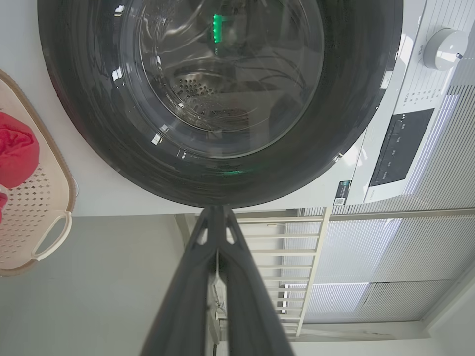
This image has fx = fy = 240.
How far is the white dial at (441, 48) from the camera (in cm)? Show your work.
Real size ~ 5.7 cm
Edges: (425, 45), (462, 53)
Apparent size = sqrt((462 - 425)**2 + (53 - 45)**2) = 38 px
Distance = focal length * real size / apparent size = 240 * 5.7 / 38 = 36.0 cm
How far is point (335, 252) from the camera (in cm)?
203.2
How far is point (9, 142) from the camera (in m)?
0.320
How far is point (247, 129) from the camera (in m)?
0.441
